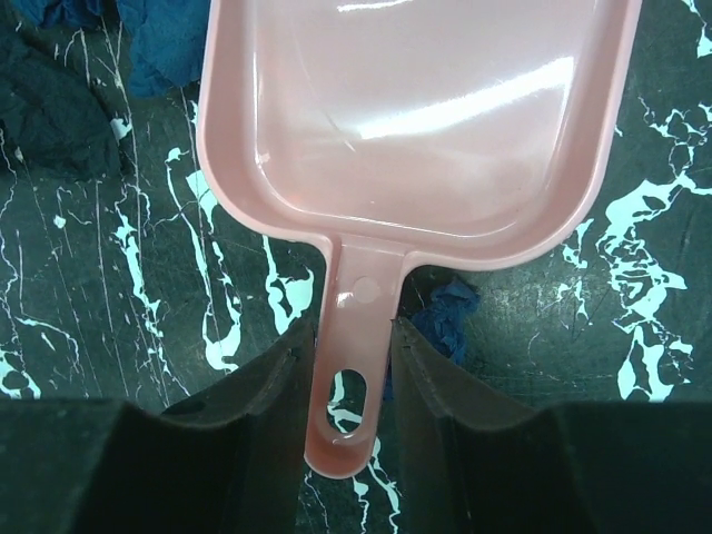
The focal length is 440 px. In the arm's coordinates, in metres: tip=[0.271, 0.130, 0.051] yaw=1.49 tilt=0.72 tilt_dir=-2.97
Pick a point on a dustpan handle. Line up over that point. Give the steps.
Dustpan handle: pixel (364, 272)
Where the gripper would land: (352, 329)
Offset right in the picture: about 0.004 m
Offset up in the picture: about 0.020 m
Picture right, in the arm's axes = (cos(yaw), sin(yaw)) = (cos(1.49), sin(1.49)) = (0.081, 0.997)
Picture up, in the arm's axes = (-sin(yaw), cos(yaw)) = (-0.997, 0.081)
Move = offset right * picture right + offset up * picture up = 0.004 * (0.081, 0.997) + 0.020 * (-0.997, 0.081) = (-0.020, 0.006) m
Goal = tip + move = (0.271, 0.130) + (-0.020, 0.006) = (0.251, 0.136) m
Distance to move = sqrt((-0.020)^2 + 0.006^2) = 0.021 m
Lined up before moving (within 0.02 m)? 0.021 >= 0.02, so no
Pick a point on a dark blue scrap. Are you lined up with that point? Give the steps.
Dark blue scrap: pixel (438, 322)
Where the gripper would land: (352, 329)
Offset right in the picture: about 0.029 m
Offset up in the picture: about -0.003 m
Picture right, in the arm's axes = (cos(yaw), sin(yaw)) = (cos(1.49), sin(1.49)) = (0.081, 0.997)
Picture up, in the arm's axes = (-sin(yaw), cos(yaw)) = (-0.997, 0.081)
Move = offset right * picture right + offset up * picture up = 0.029 * (0.081, 0.997) + (-0.003) * (-0.997, 0.081) = (0.005, 0.029) m
Goal = tip + move = (0.271, 0.130) + (0.005, 0.029) = (0.276, 0.159) m
Distance to move = sqrt(0.005^2 + 0.029^2) = 0.029 m
Lined up (within 0.02 m)? 0.029 >= 0.02, so no
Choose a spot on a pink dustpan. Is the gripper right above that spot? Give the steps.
Pink dustpan: pixel (398, 136)
Where the gripper would land: (352, 329)
Offset right in the picture: about 0.011 m
Offset up in the picture: about 0.068 m
Picture right, in the arm's axes = (cos(yaw), sin(yaw)) = (cos(1.49), sin(1.49)) = (0.081, 0.997)
Picture up, in the arm's axes = (-sin(yaw), cos(yaw)) = (-0.997, 0.081)
Move = offset right * picture right + offset up * picture up = 0.011 * (0.081, 0.997) + 0.068 * (-0.997, 0.081) = (-0.067, 0.016) m
Goal = tip + move = (0.271, 0.130) + (-0.067, 0.016) = (0.204, 0.146) m
Distance to move = sqrt((-0.067)^2 + 0.016^2) = 0.069 m
Lined up (within 0.02 m)? 0.069 >= 0.02, so no
